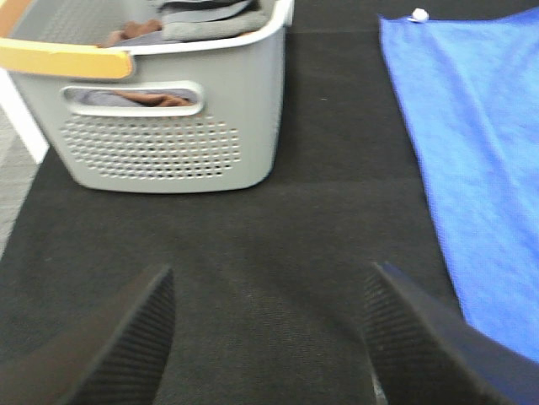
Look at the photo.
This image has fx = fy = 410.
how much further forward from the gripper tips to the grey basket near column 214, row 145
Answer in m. about 0.283 metres
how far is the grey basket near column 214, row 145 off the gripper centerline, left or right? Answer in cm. 4.7 centimetres to the left
